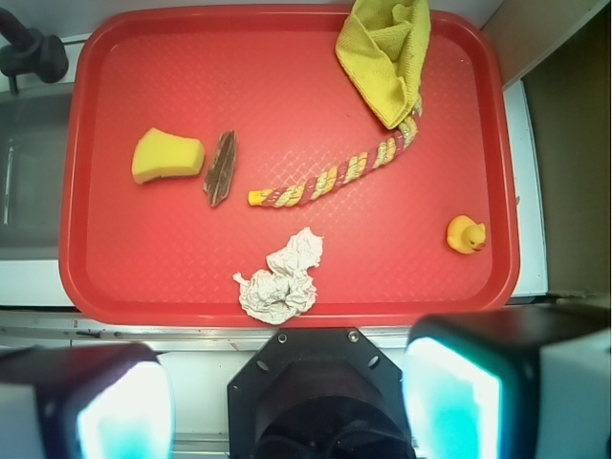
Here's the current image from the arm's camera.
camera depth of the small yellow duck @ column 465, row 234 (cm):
27.6
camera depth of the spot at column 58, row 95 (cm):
30.3
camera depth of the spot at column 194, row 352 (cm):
28.4
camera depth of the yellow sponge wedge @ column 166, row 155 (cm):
27.5
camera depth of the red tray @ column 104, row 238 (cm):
28.8
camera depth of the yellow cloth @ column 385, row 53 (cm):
29.9
